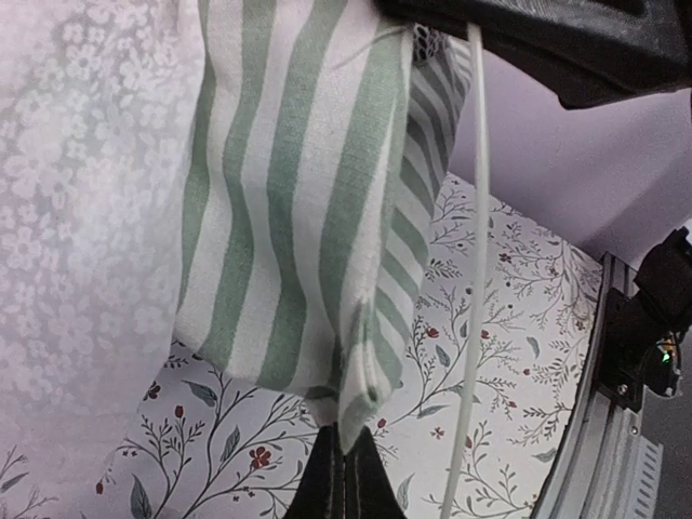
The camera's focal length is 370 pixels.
Input: how far away is the spot at (572, 283) from the camera in this shot
Measure in mm. Number only.
Output: 428
Input: Give me the range from the camera to the spot at (506, 255). Measure in mm. Number only.
Output: 446
Input: am i right that the spot at (655, 282) is further from camera than the spot at (250, 127)
(yes/no)
Output: Yes.
Input: Between the spot at (416, 331) and the spot at (242, 474), what's closest to the camera?
Output: spot at (242, 474)
Input: Checking: how far is the spot at (568, 92) from my camera right now, in mm? Number only.
Output: 86
Input: What's the 3D distance the spot at (242, 474) to the spot at (506, 255), in mm? Number only.
Output: 393
